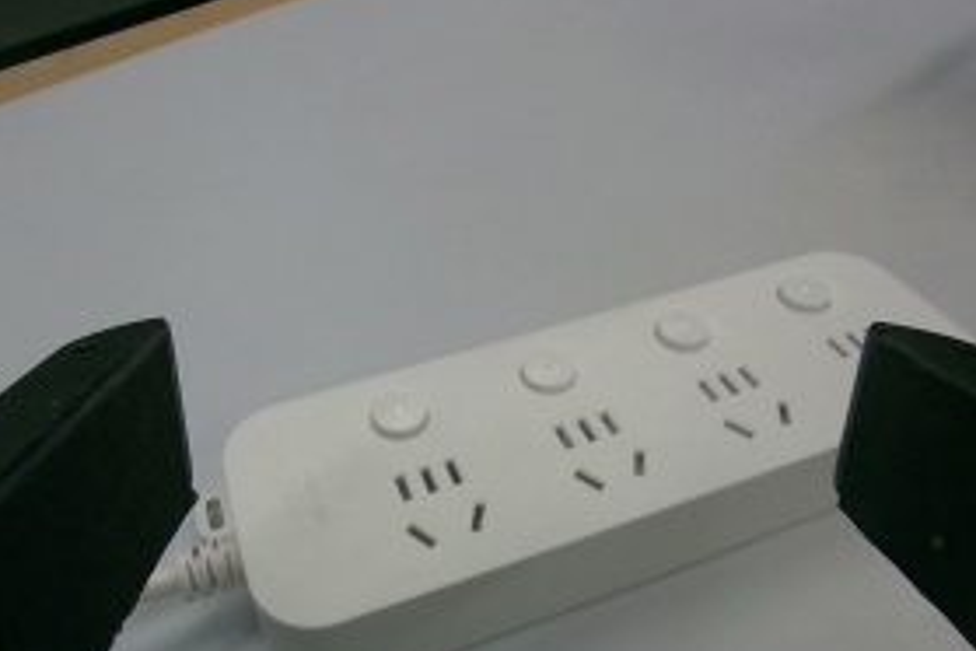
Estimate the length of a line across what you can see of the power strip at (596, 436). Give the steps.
Real size: about 7.3 cm
Edges: (560, 326), (644, 578)
Apparent size = sqrt((644 - 560)^2 + (578 - 326)^2) = 266 px
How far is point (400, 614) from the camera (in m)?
0.161
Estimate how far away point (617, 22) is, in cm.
46.7
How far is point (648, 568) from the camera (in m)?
0.187
